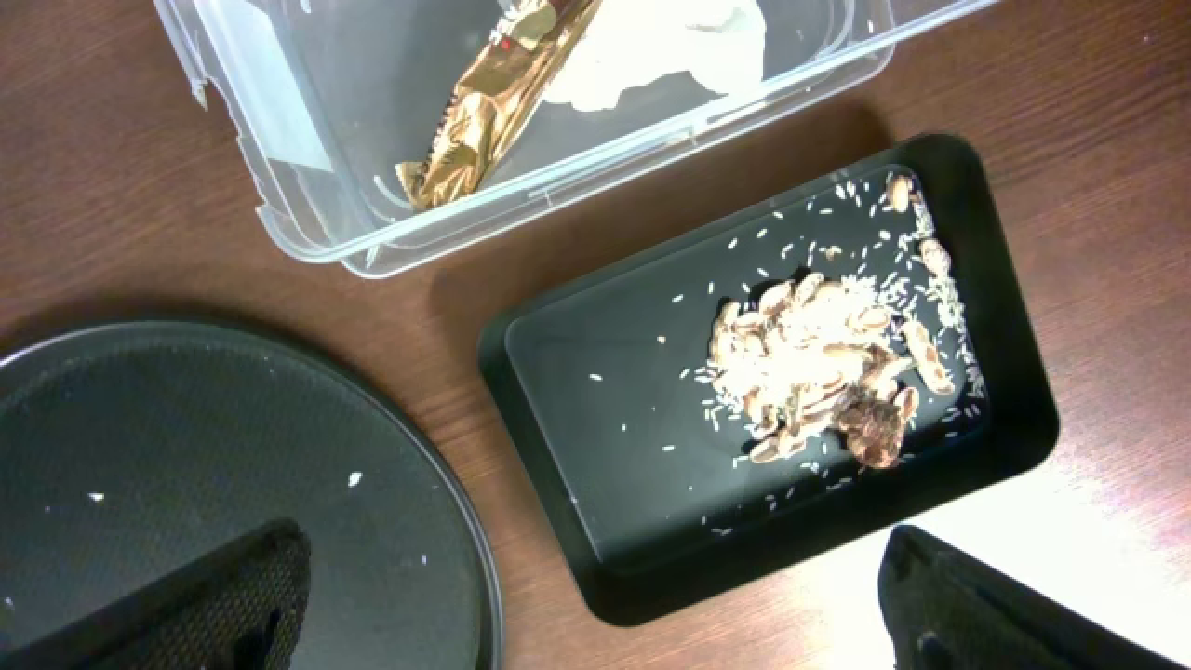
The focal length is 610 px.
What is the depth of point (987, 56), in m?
0.327
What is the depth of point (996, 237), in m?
0.304
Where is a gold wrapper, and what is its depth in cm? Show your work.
Pixel: (503, 84)
Opposite edges: (463, 72), (527, 118)
Apparent span = √((527 − 463)² + (118 − 72)²) = 79 px
Real span ≈ 3.7 cm
Depth = focal length × real span / apparent span = 610 × 3.7 / 79 = 28.6 cm
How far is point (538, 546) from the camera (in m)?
0.359
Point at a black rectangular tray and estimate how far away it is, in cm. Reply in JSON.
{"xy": [680, 522], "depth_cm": 35.7}
